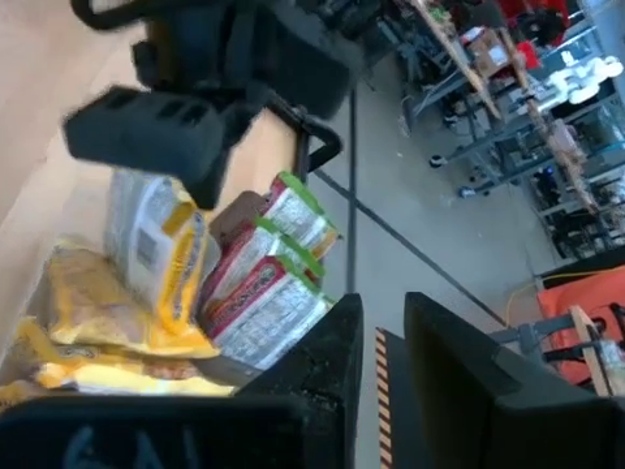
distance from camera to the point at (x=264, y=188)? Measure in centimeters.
62.8 cm
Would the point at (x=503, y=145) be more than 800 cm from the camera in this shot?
No
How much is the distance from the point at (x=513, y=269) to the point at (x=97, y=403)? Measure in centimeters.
482.3 cm
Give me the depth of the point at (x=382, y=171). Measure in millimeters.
2902 mm
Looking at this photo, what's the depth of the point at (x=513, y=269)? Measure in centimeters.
433.5 cm
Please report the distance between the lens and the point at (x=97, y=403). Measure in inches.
1.4 in
